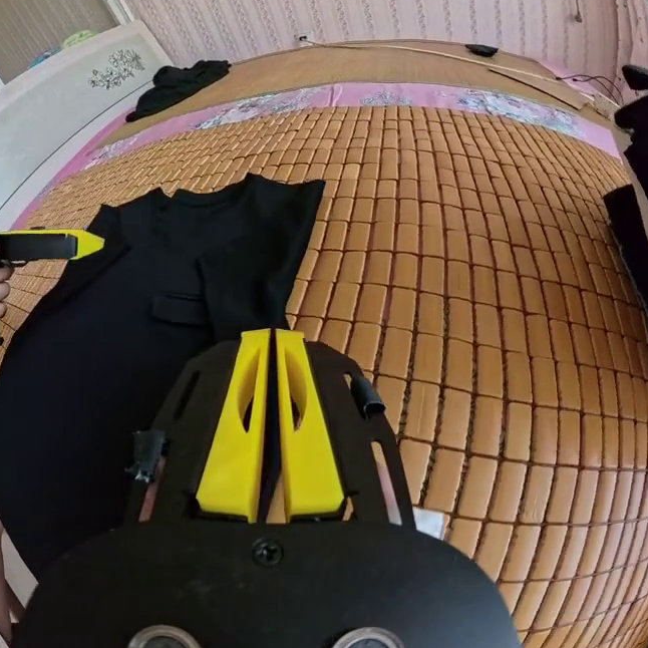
Estimate the distance that separates point (100,197) and point (152,279). I need it in cm.
40.2cm
is point (301,111) behind point (433,285) depth-wise
Answer yes or no.
yes
Is point (152,279) less than 60cm away from where the picture was taken? Answer yes or no.
yes
Tell me the distance between the camera and point (467,180). I need it in cm.
28.4cm
What's the depth to point (100,197)? I need it in cm.
44.4cm
I want to know how far point (267,189) is from the camera. I need it in cm.
30.8cm
